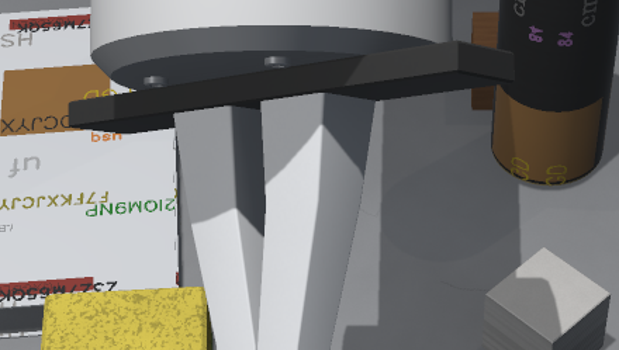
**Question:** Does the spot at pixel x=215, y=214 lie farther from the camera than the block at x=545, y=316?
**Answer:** No

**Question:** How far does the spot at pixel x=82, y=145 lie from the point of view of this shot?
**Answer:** 79.9 cm

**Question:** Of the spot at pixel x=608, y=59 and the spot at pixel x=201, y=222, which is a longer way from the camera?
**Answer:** The spot at pixel x=608, y=59

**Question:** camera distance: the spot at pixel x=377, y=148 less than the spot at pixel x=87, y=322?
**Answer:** No

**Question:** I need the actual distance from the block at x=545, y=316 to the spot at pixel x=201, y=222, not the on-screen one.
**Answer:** 37.2 cm

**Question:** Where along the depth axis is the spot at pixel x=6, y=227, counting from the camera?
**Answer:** 76.5 cm

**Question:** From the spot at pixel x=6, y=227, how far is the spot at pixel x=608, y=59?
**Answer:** 27.8 cm

